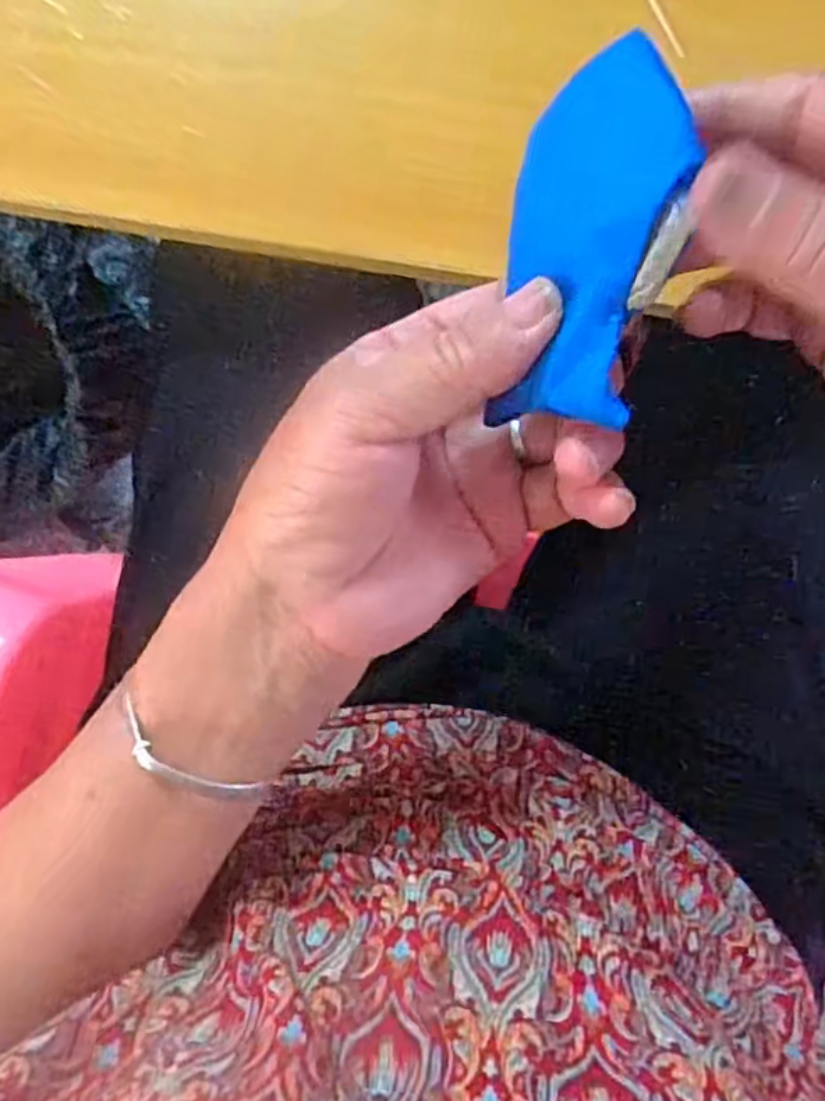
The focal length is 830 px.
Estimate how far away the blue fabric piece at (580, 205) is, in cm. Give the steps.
Edge pixels: (641, 30), (555, 415)
Physical span ≈ 10.1 cm
Span in pixels = √((641 − 555)² + (415 − 30)²) = 394 px
Distance = focal length × physical span ÷ span in pixels = 830 × 10.1 ÷ 394 = 21.3 cm
